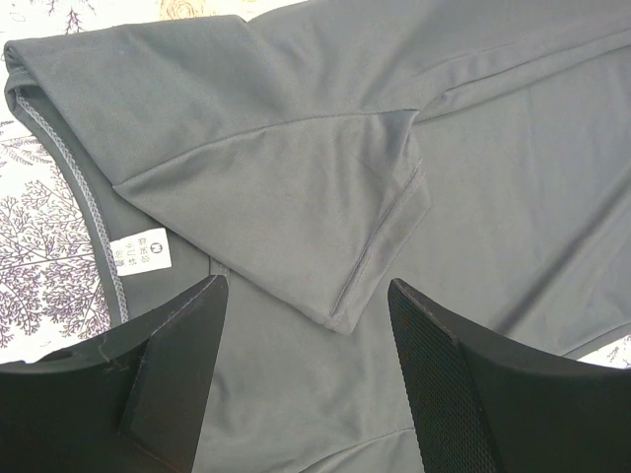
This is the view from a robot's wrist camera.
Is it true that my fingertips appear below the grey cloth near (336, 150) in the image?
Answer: Yes.
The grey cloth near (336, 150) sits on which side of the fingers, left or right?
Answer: Right.
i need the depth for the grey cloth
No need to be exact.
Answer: Approx. 258mm.
